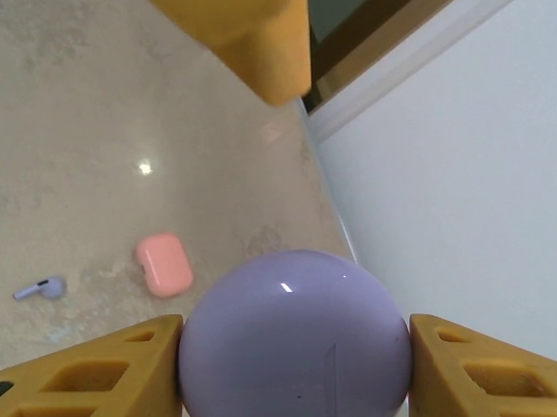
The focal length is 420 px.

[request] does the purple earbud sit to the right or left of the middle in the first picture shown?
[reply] left
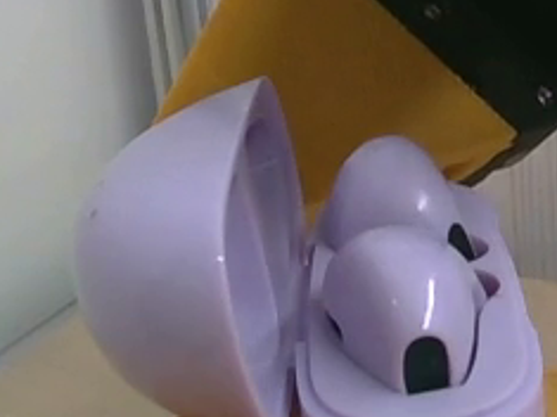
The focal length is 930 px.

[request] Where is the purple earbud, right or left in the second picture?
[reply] right
